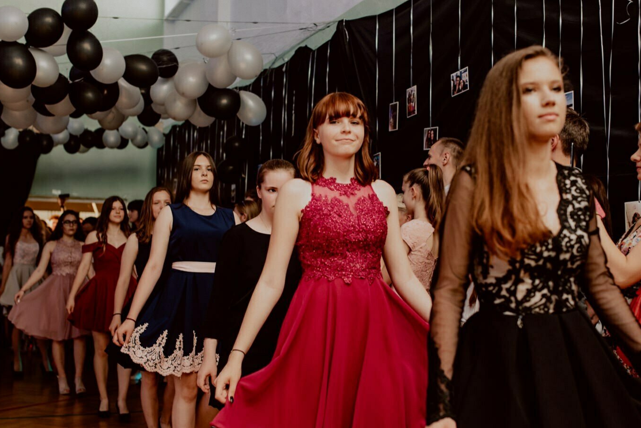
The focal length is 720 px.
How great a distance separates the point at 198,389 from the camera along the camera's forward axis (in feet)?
13.6

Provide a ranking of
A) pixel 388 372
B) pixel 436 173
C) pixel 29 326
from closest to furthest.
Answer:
pixel 388 372 → pixel 436 173 → pixel 29 326

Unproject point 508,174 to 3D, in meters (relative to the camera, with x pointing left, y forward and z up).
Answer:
(-0.42, 1.58, 0.09)

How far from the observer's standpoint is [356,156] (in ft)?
8.02

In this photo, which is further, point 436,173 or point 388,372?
point 436,173

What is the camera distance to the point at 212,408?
387 cm

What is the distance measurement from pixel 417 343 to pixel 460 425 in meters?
0.74

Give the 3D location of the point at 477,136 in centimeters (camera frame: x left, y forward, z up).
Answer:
(-36, 164, 18)

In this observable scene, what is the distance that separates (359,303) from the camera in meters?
2.24

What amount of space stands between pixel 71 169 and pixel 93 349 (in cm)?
717

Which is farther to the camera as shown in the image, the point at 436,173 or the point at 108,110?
the point at 108,110

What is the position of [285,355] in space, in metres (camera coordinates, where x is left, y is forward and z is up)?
(0.11, 2.21, -0.43)

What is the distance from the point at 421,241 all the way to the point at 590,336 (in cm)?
197

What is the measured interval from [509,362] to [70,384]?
6.37m

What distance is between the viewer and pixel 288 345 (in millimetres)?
2207

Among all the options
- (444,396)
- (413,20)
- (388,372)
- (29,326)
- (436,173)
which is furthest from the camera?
(29,326)

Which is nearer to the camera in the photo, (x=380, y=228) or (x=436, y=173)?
(x=380, y=228)

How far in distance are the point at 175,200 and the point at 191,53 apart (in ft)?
29.8

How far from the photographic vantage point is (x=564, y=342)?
1.57 metres

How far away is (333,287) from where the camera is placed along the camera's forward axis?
227 cm

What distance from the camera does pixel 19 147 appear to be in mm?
13515

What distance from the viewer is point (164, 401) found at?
471 centimetres

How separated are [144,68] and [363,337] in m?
5.46
